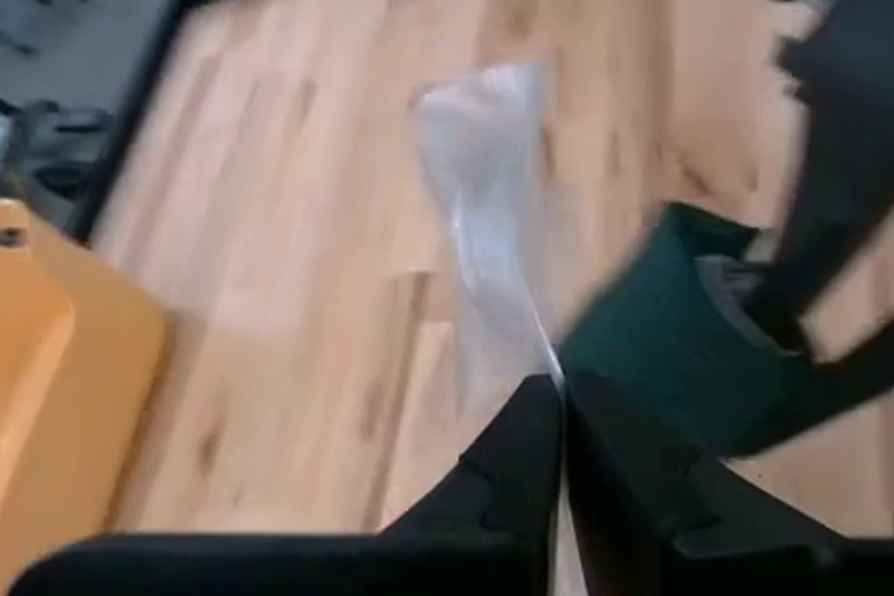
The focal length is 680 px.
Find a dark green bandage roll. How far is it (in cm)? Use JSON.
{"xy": [665, 336], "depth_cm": 15.2}
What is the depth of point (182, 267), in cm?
51.4
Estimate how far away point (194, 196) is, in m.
0.548
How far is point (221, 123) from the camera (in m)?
0.576
